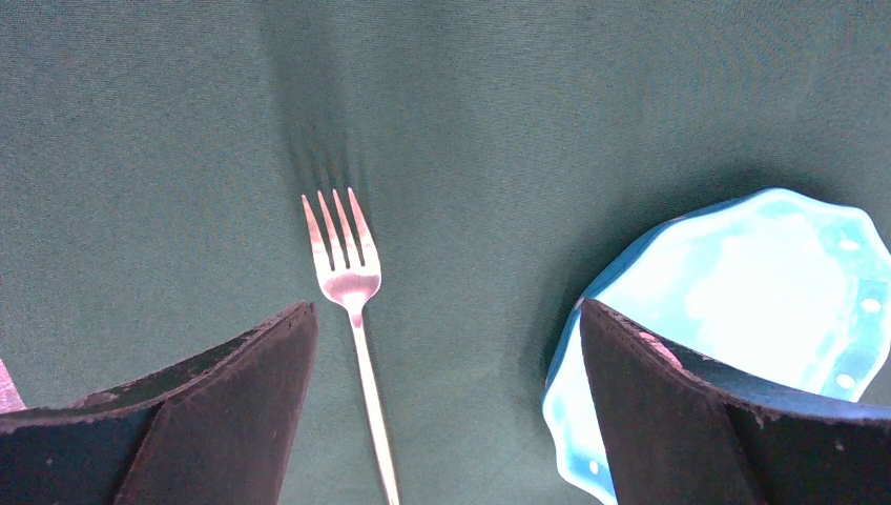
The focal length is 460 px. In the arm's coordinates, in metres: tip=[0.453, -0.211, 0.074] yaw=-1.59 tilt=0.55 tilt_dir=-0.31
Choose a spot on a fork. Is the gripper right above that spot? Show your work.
Fork: pixel (348, 278)
Going straight down, the gripper lands at: (426, 252)
Error right in the image ≈ -0.034 m
Error up in the image ≈ -0.010 m
Image right, in the arm's axes = (cos(yaw), sin(yaw)) = (cos(-1.59), sin(-1.59)) = (-0.019, -1.000)
Image up, in the arm's axes = (-sin(yaw), cos(yaw)) = (1.000, -0.019)
Move = error right × image right + error up × image up = -0.034 × (-0.019, -1.000) + (-0.010) × (1.000, -0.019) = (-0.009, 0.034) m
Goal = tip + move = (0.453, -0.211) + (-0.009, 0.034) = (0.444, -0.177) m
Distance to move = √((-0.009)² + 0.034²) = 0.035 m
Lined up (within 0.02 m)? 0.035 ≥ 0.02, so no
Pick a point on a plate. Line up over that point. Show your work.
Plate: pixel (778, 255)
Going straight down, the gripper lands at: (426, 252)
Error right in the image ≈ 0.177 m
Error up in the image ≈ -0.013 m
Image right, in the arm's axes = (cos(yaw), sin(yaw)) = (cos(-1.59), sin(-1.59)) = (-0.019, -1.000)
Image up, in the arm's axes = (-sin(yaw), cos(yaw)) = (1.000, -0.019)
Move = error right × image right + error up × image up = 0.177 × (-0.019, -1.000) + (-0.013) × (1.000, -0.019) = (-0.016, -0.177) m
Goal = tip + move = (0.453, -0.211) + (-0.016, -0.177) = (0.437, -0.388) m
Distance to move = √((-0.016)² + (-0.177)²) = 0.178 m
Lined up already (within 0.02 m)? 0.178 ≥ 0.02, so no
